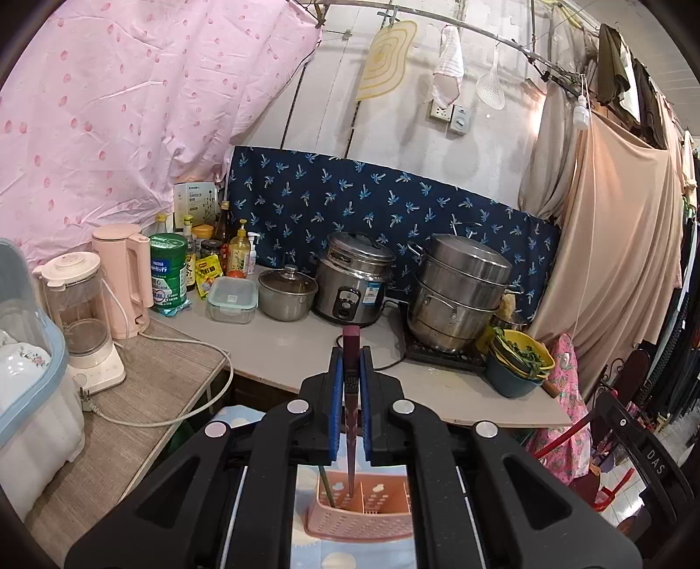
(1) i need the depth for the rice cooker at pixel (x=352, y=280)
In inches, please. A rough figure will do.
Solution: About 31 in
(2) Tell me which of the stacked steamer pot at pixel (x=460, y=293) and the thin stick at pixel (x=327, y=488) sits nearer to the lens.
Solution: The thin stick
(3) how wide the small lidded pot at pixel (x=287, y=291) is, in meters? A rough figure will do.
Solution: About 0.17 m
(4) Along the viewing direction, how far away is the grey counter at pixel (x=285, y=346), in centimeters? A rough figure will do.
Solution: About 69 cm
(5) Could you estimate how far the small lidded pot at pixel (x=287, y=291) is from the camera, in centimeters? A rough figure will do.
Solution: About 77 cm
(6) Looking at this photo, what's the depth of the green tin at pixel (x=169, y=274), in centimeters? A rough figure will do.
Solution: About 59 cm
